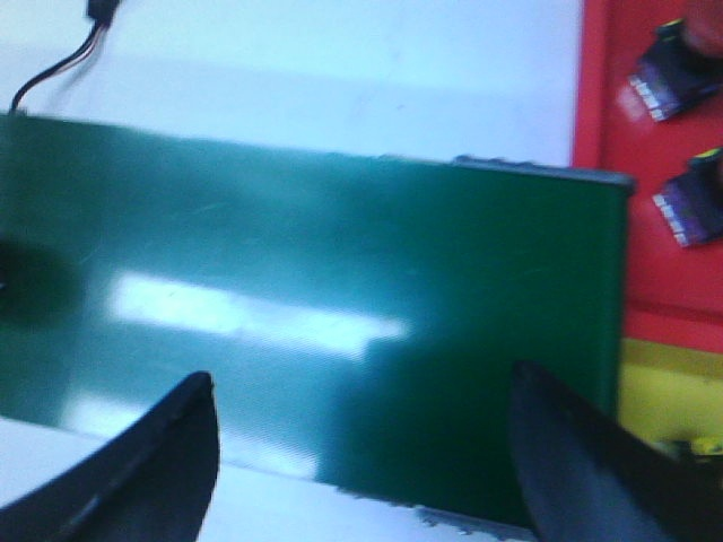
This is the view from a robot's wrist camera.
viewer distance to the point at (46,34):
0.364 m
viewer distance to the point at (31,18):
0.367 m
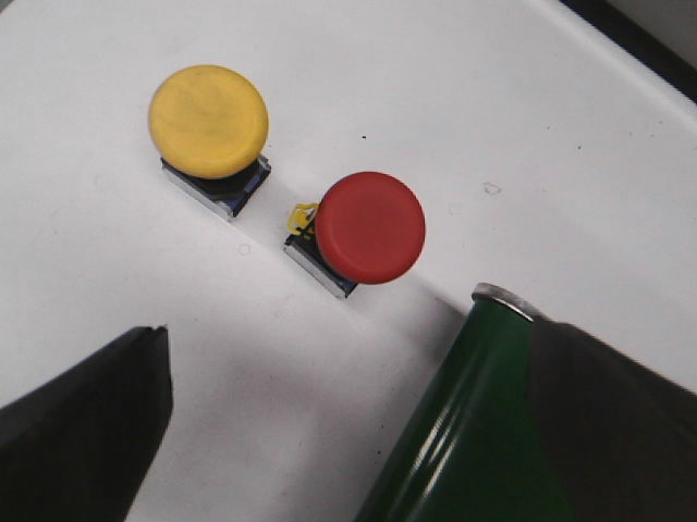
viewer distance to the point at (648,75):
0.305 m
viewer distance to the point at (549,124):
0.286 m
